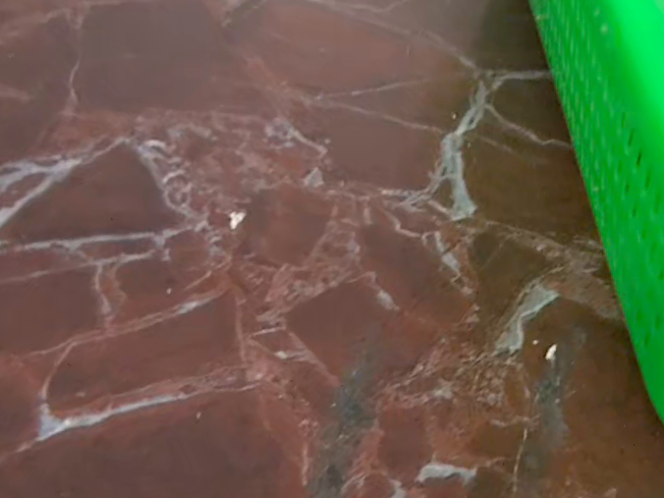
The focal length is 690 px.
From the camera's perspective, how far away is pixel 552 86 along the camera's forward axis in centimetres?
27.7

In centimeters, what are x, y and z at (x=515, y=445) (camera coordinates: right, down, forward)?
(4.8, 4.8, 17.1)

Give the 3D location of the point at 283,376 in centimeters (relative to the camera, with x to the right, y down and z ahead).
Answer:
(-1.1, 3.2, 18.7)

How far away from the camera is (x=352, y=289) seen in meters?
0.21

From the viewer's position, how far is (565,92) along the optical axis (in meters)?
0.24

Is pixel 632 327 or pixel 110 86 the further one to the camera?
pixel 110 86

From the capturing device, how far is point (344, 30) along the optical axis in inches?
11.63

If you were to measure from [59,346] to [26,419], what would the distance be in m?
0.02

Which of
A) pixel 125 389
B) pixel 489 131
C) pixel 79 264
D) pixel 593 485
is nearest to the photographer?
pixel 593 485

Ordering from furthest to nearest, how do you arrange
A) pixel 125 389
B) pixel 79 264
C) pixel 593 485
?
pixel 79 264
pixel 125 389
pixel 593 485

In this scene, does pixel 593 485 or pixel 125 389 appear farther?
pixel 125 389

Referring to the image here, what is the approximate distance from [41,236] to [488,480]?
5.45 inches

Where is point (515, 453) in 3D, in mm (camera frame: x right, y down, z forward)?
(48, 50, 170)

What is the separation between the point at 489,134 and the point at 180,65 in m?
0.11

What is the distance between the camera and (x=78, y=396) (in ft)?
0.60

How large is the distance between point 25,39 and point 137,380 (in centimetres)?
14.5

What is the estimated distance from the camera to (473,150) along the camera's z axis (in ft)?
0.82

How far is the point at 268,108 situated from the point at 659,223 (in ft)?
0.50

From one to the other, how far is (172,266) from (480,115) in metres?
0.12

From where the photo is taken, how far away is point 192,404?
182mm

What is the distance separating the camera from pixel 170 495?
0.17 m

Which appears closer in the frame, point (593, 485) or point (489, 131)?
point (593, 485)

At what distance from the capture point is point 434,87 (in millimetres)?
273
